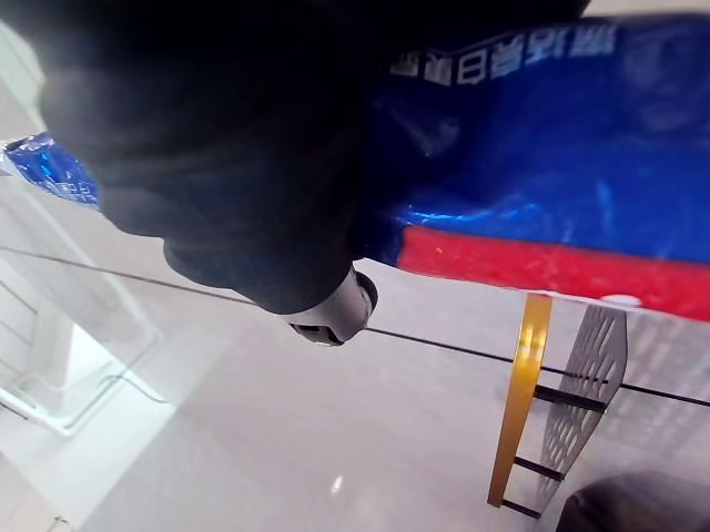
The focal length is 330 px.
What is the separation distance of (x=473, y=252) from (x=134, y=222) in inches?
2.47

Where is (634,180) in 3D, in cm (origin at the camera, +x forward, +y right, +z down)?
(4.9, 4.3, -1.4)

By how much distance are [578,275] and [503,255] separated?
0.012 m

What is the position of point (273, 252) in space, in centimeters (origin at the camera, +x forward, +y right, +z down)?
(6.3, -1.4, -0.5)

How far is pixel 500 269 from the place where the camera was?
6.4 centimetres

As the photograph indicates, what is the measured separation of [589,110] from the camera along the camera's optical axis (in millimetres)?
51

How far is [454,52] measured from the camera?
0.056 metres

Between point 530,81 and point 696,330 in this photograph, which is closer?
point 530,81

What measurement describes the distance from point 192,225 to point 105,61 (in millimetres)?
25

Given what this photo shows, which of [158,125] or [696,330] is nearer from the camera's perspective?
[158,125]

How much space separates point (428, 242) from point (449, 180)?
0.013 metres

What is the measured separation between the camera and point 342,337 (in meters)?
0.096

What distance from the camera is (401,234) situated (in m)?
0.070

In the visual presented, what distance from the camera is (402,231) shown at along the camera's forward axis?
7.0cm

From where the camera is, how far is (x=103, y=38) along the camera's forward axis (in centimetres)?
3.9

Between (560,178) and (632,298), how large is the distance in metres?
0.025

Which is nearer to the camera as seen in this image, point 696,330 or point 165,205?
point 165,205

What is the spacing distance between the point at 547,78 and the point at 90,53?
6.4 centimetres

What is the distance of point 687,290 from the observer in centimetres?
5.2

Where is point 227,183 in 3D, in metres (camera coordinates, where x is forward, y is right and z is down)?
(0.052, -0.018, -0.014)

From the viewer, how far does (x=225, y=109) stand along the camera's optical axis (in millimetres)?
46
